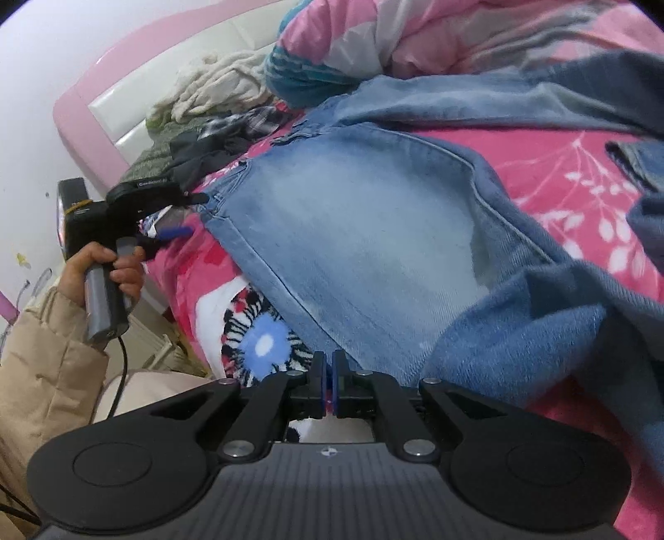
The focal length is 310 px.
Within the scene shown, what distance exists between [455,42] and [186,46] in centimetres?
95.5

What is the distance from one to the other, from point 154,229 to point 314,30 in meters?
0.48

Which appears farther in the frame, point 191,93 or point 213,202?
point 191,93

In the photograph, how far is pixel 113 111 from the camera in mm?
707

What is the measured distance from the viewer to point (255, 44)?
0.92m

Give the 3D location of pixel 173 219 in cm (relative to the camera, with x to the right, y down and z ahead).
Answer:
(-27.6, -11.3, 48.6)

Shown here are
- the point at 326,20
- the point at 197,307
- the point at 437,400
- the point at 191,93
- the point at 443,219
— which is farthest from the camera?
the point at 191,93

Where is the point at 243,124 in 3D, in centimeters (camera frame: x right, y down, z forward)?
(-19.1, -35.2, 59.9)

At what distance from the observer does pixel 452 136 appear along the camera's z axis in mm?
280

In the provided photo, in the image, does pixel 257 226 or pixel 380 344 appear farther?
pixel 257 226

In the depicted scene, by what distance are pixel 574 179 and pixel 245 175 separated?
1.240ft

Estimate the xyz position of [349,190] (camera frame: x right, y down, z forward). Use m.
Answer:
(0.016, -0.077, 0.248)

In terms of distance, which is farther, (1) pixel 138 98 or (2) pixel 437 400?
(1) pixel 138 98

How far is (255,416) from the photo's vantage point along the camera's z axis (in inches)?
2.65

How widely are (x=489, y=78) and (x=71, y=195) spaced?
55.7cm

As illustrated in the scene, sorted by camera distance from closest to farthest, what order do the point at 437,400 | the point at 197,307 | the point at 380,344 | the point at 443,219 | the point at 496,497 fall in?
the point at 496,497 → the point at 437,400 → the point at 380,344 → the point at 443,219 → the point at 197,307

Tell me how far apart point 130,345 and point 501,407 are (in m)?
0.89

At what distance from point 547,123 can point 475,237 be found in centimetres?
21.2

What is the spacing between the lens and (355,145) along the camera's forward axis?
300mm

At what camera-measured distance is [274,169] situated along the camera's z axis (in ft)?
1.17

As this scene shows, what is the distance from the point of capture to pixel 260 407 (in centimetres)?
7.2

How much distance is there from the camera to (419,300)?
16.0 centimetres

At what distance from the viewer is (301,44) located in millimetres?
418
